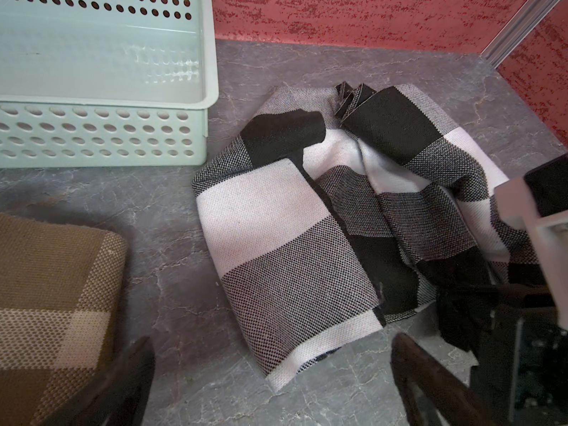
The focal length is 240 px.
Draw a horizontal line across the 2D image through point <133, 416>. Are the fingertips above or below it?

above

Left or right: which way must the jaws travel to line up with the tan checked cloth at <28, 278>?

left

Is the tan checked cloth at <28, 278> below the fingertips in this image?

no

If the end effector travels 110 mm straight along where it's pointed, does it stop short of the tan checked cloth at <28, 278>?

no

